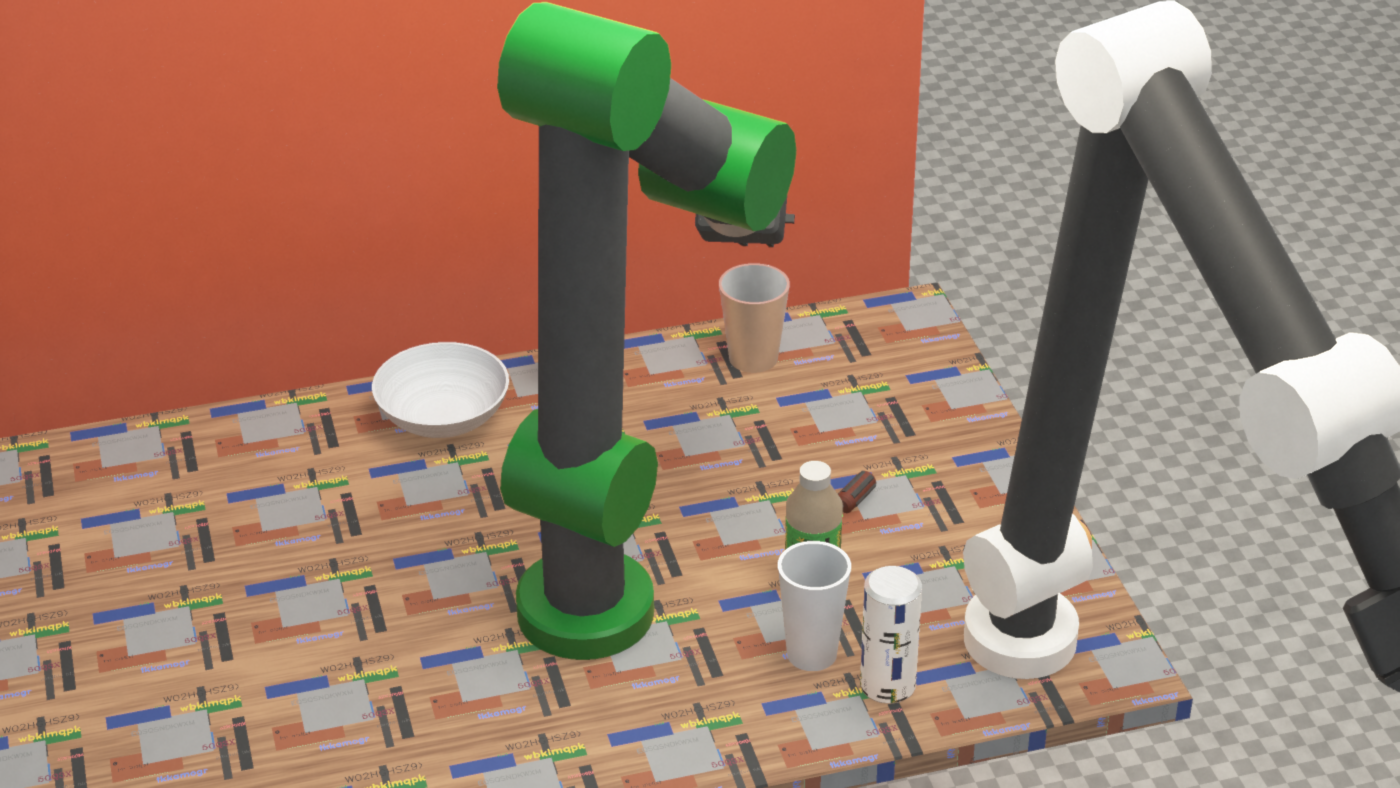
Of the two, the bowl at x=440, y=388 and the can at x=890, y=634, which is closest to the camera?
the can
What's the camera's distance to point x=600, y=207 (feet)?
7.2 ft
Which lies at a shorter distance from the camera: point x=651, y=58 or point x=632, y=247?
point x=651, y=58
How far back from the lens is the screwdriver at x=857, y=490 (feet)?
8.5 ft
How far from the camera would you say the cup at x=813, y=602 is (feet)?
7.7 ft
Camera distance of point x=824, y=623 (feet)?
7.8 ft
